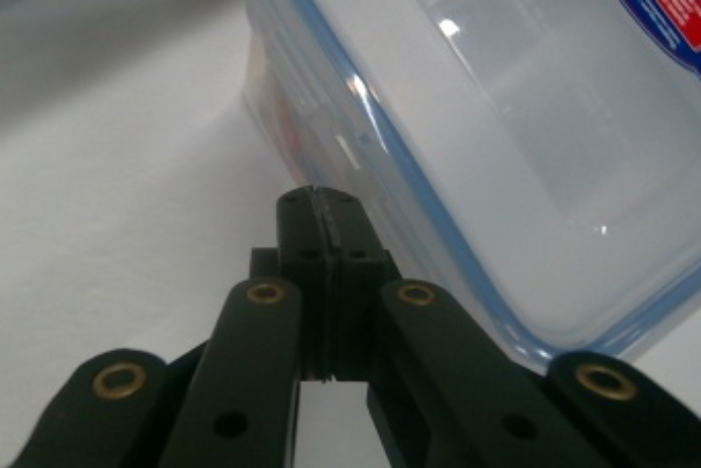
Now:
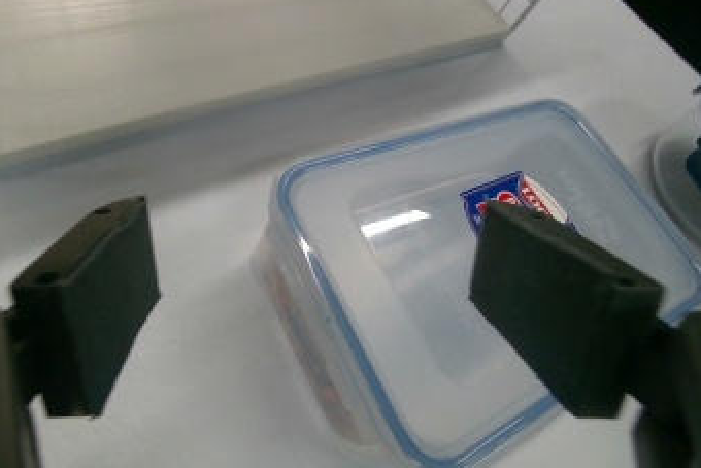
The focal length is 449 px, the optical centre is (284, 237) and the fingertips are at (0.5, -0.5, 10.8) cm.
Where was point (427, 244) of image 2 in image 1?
[538, 17]
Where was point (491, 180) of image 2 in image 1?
out of view
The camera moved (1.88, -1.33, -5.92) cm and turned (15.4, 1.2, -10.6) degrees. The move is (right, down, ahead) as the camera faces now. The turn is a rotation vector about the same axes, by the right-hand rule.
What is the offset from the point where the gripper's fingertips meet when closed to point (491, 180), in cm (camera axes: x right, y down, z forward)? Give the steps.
In image 1: out of view, so can't triangulate
Depth ≈ 20.0 cm
Right of the camera = (x - centre x) * depth / focal length = (491 - 284) * 20.0 / 449 = 9.2 cm
Down from the camera = (y - centre y) * depth / focal length = (180 - 237) * 20.0 / 449 = -2.5 cm
Offset = (right, down, depth) - fingertips = (9.2, -2.5, 20.0) - (0.5, -0.5, 10.8) = (8.7, -2.0, 9.2) cm
Between the fingers? no
